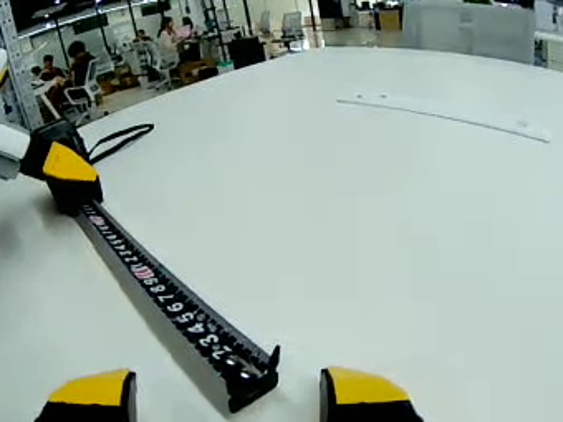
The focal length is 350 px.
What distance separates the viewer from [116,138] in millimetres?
473

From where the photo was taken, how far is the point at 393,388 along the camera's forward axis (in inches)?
3.65

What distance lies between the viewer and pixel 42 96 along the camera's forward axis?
3.132m

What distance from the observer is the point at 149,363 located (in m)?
0.143

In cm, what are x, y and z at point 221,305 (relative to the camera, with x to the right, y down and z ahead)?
(-3.0, 4.9, 17.4)

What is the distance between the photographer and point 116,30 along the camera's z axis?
4845mm

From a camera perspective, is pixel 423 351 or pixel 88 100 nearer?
pixel 423 351

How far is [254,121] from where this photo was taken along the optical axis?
43.8 centimetres

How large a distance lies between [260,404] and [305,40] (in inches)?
233.67

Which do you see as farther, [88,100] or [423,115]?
[88,100]

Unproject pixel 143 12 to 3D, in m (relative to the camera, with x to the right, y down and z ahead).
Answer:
(-2.271, -3.458, 4.984)

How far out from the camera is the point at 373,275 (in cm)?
18.0

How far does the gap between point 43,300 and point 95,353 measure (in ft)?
0.231

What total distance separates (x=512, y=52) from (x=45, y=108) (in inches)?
173.22

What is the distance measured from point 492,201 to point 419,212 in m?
0.062

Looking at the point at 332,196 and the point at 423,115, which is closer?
the point at 332,196

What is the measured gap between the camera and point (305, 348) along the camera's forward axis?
0.146 m
